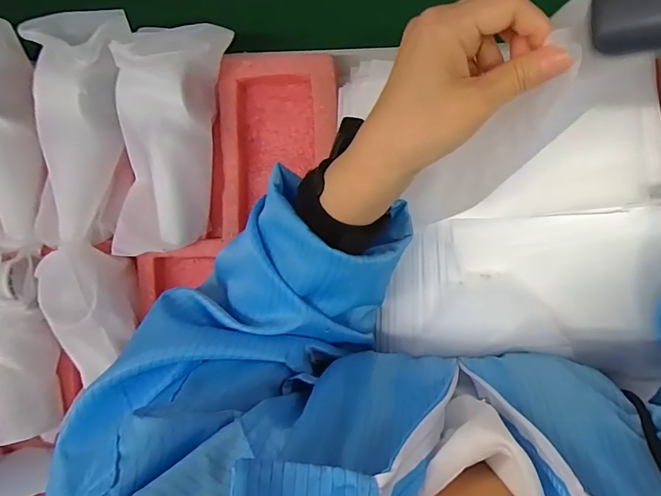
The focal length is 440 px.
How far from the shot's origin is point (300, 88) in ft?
1.26

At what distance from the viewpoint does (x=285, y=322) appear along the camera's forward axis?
0.30m

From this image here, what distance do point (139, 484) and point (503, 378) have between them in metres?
0.22

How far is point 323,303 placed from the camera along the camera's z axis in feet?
1.02

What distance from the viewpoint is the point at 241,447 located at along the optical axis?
0.739 ft

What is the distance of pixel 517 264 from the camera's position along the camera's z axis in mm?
330

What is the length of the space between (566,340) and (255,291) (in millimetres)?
239

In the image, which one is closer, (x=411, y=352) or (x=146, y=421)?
(x=146, y=421)

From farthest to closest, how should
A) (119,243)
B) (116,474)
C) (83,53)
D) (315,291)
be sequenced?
(119,243) > (83,53) > (315,291) > (116,474)

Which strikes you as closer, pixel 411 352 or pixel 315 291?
pixel 315 291

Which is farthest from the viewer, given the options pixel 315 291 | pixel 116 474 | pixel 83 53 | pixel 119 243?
pixel 119 243

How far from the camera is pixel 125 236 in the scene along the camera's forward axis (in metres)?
0.38

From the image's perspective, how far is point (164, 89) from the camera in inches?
13.54

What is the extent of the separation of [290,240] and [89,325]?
0.672ft

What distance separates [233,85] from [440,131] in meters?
0.22

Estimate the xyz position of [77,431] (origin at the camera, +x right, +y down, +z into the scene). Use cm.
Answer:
(-14.8, 10.8, 30.0)

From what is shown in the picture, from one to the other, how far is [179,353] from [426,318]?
0.19 m

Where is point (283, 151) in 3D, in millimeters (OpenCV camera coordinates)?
(-40, -87, 396)

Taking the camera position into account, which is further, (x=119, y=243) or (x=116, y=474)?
(x=119, y=243)

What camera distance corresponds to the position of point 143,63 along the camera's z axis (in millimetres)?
348

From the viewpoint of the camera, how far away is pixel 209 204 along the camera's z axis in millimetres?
399

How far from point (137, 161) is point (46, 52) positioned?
3.98 inches

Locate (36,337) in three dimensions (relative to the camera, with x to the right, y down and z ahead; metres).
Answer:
(-0.245, 0.073, 0.423)
